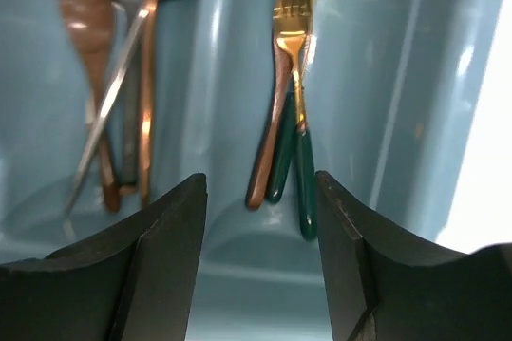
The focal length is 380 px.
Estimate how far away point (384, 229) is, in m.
0.087
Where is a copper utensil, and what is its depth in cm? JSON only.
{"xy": [85, 0], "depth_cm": 22.1}
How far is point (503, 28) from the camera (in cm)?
27.6
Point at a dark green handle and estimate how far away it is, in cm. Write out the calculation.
Pixel: (287, 136)
Endpoints: (273, 203), (294, 102)
Span in pixels = √((294 − 273)² + (203 − 102)²) = 103 px
True span ≈ 7.4 cm
Depth = focal length × true span ÷ span in pixels = 380 × 7.4 ÷ 103 = 27.3 cm
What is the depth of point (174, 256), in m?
0.099
